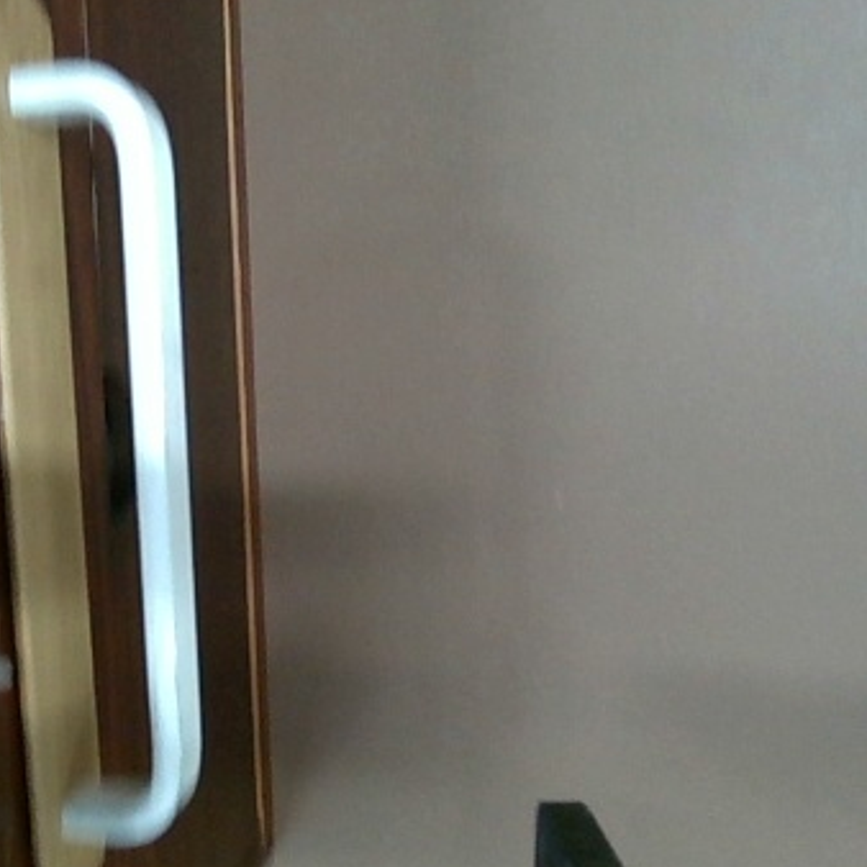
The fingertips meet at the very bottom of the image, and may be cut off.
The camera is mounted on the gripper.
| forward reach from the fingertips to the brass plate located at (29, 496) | 5.0 centimeters |
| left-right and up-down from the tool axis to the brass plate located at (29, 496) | left by 4.8 centimeters, then up by 5.5 centimeters |
